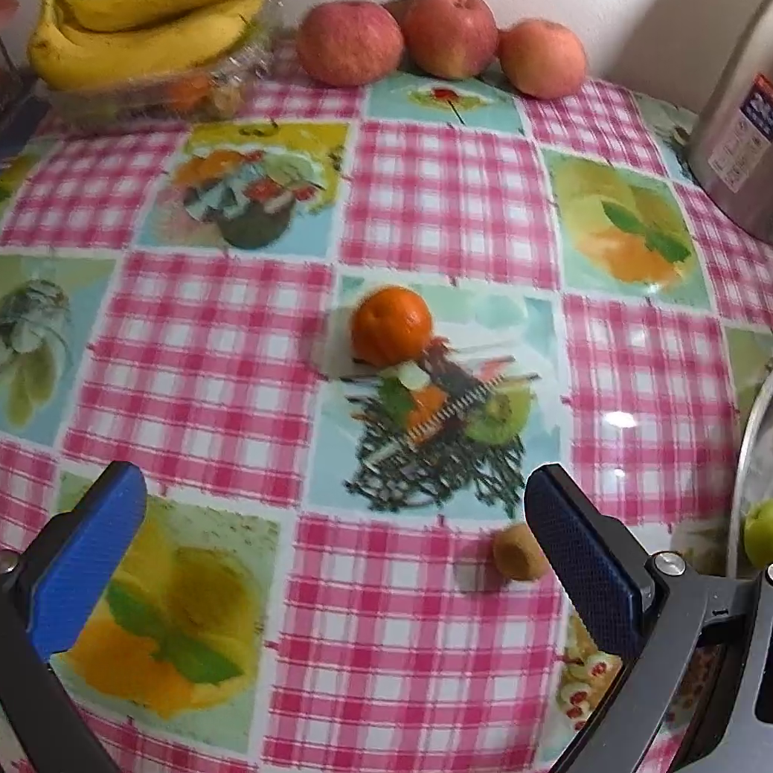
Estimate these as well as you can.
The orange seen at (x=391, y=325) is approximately 4 centimetres in width.
